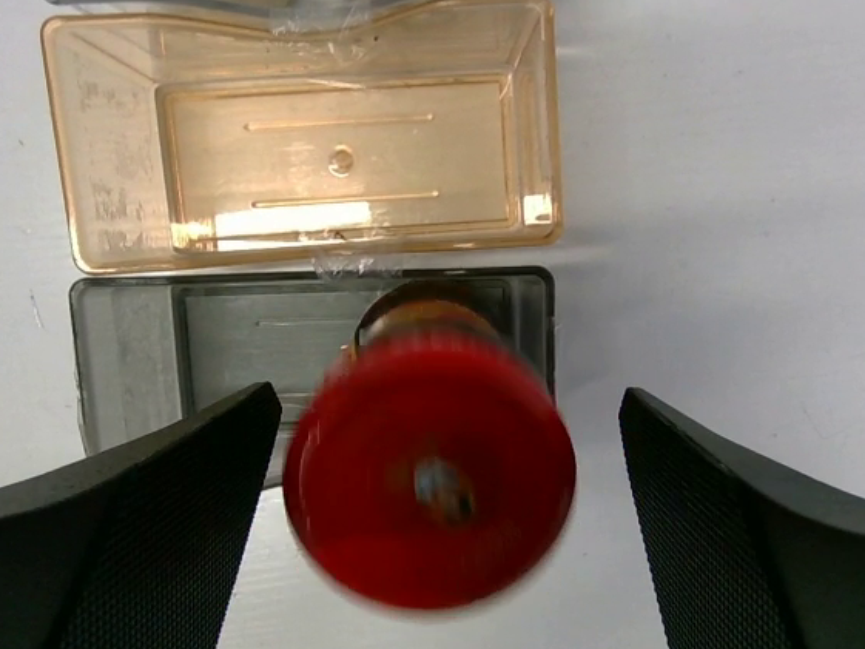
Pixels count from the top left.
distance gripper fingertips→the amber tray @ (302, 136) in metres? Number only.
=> 0.153
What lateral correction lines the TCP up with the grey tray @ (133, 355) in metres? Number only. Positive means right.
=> -0.119
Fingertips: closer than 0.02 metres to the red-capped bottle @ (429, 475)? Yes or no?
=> no
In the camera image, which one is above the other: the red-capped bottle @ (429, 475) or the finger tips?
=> the finger tips
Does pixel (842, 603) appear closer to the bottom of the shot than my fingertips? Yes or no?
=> yes
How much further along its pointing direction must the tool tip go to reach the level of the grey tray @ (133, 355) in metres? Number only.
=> 0.049
